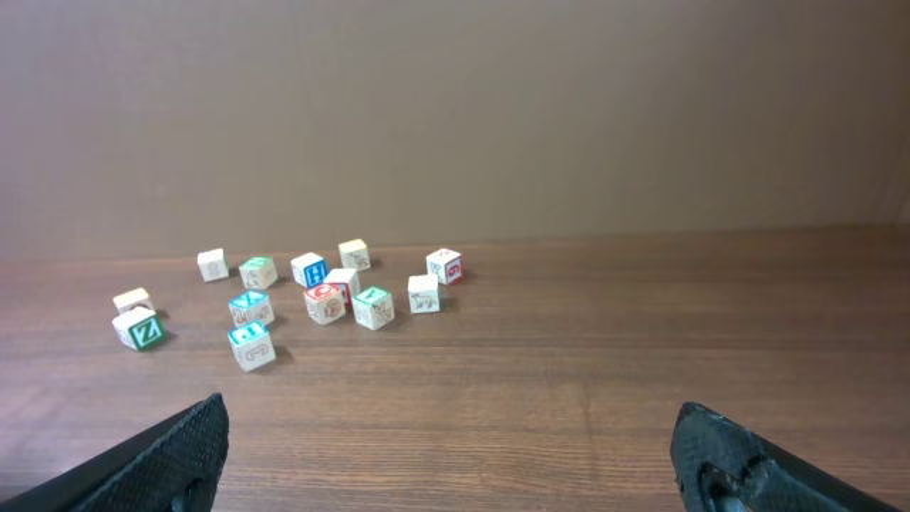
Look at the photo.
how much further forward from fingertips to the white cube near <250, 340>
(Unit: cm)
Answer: It's 26.8cm.
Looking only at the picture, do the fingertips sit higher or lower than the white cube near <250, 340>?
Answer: In the picture, the fingertips appear lower than the white cube near <250, 340>.
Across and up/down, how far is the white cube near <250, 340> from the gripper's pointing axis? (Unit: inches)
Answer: You'd move 7.1in left and 6.6in down.
